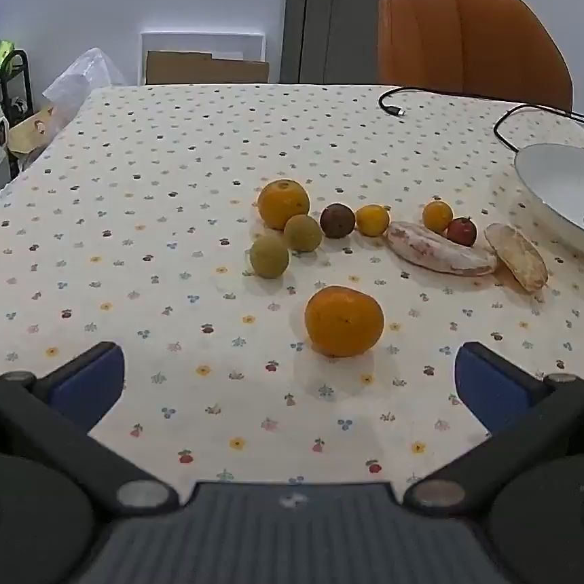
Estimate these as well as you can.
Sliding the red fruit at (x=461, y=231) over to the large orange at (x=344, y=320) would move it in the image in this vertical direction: down.
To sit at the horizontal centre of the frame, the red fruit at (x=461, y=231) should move left.
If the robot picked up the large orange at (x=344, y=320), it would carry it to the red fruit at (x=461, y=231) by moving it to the right in the frame.
